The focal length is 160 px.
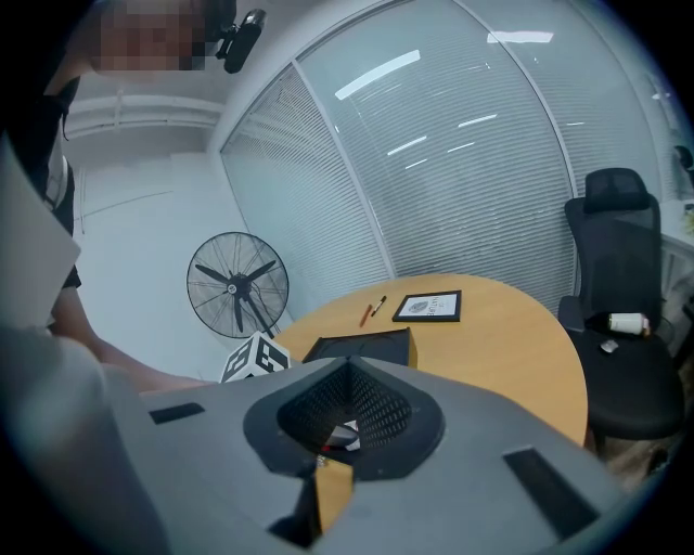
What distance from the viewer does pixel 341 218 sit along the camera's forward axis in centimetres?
92.4

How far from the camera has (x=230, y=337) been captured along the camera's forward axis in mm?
1016

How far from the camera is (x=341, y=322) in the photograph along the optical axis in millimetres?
639

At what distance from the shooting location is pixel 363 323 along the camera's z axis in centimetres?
56.5

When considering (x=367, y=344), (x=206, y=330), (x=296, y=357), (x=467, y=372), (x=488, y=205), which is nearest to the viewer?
(x=467, y=372)

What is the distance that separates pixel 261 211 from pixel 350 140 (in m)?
0.854

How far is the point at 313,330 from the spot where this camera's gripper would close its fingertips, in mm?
608

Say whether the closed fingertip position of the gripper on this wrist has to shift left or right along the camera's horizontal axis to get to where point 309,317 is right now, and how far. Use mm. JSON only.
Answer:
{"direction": "left", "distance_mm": 196}

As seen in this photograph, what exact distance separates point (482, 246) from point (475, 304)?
452 millimetres

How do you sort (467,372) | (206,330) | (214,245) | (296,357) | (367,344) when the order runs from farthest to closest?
(206,330)
(214,245)
(296,357)
(367,344)
(467,372)

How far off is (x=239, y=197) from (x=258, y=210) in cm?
30.7

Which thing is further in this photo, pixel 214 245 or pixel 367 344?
pixel 214 245

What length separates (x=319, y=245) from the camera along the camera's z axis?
106.0 cm

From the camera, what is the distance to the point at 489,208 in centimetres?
58.5

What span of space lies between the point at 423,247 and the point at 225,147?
1.891 meters

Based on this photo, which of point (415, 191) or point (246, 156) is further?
point (246, 156)

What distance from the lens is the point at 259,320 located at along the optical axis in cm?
115.7

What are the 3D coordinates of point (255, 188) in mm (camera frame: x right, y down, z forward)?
(-734, -702, 1103)

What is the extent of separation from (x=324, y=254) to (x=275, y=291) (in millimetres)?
459

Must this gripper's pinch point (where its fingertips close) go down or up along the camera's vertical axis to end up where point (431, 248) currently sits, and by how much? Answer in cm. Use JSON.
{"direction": "up", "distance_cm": 19.7}

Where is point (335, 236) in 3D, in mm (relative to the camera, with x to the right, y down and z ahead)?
(-78, -245, 985)

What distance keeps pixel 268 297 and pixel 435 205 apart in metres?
1.226

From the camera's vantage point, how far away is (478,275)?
72.1cm

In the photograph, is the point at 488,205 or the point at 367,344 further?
the point at 488,205

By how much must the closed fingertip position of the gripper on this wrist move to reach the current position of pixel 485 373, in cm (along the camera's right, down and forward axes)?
(25.4, 12.2, 11.3)

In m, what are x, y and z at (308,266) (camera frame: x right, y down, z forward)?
(-0.289, -0.077, 1.169)

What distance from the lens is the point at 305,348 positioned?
1.833 ft
